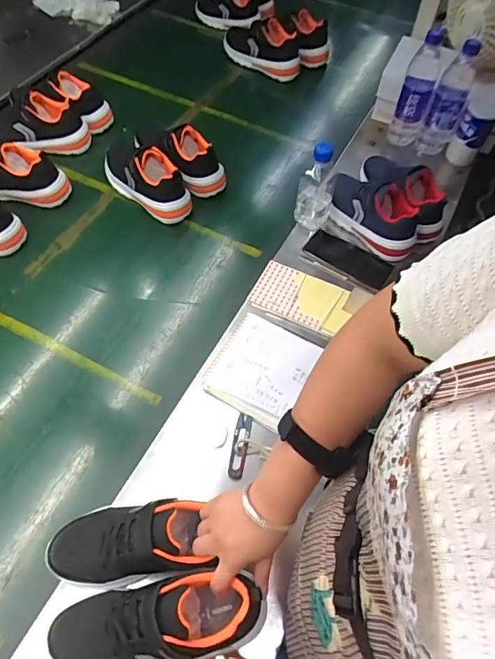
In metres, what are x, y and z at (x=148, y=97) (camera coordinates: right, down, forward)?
(-0.270, -0.635, 1.231)

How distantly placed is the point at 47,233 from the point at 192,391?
500 millimetres

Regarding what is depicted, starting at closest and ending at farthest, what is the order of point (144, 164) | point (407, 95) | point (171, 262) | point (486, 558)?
1. point (486, 558)
2. point (171, 262)
3. point (144, 164)
4. point (407, 95)

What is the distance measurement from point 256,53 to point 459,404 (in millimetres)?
1451

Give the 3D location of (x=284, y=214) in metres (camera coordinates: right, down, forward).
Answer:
(0.095, -0.298, 1.165)

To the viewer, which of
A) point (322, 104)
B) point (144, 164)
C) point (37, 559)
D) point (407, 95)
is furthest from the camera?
point (322, 104)

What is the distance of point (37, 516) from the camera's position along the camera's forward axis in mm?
618

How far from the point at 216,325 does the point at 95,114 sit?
0.627m

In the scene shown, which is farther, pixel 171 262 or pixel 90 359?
pixel 171 262

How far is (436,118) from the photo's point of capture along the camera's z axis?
102.3cm

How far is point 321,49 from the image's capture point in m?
1.547

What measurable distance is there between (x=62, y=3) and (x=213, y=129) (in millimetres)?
672

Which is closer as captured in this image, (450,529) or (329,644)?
(450,529)

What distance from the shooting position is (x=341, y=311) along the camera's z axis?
31.13 inches

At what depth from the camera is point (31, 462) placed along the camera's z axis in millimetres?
667

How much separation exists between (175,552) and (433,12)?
4.870ft

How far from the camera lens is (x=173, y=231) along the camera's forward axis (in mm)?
925

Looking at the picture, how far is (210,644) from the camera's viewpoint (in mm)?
453

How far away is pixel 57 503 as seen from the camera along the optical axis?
2.040 feet

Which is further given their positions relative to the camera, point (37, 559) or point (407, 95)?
point (407, 95)

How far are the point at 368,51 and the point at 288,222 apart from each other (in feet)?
4.657

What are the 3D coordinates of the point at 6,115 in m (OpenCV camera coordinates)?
(-0.530, -0.472, 0.989)

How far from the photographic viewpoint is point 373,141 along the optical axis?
1120mm
